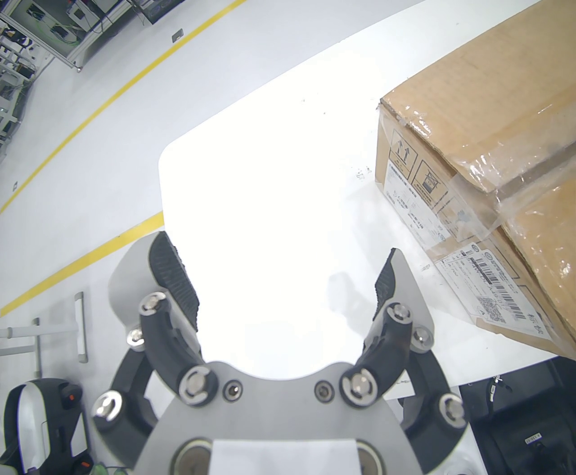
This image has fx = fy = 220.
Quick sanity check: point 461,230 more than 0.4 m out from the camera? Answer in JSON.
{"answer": false}
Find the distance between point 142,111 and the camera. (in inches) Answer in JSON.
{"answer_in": 64.5}
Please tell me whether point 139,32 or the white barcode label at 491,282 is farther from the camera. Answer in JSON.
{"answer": "point 139,32"}
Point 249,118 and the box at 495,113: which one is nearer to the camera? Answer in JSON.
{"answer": "box at 495,113"}
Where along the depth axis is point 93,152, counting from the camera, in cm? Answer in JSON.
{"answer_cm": 177.3}
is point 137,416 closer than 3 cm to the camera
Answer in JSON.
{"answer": false}
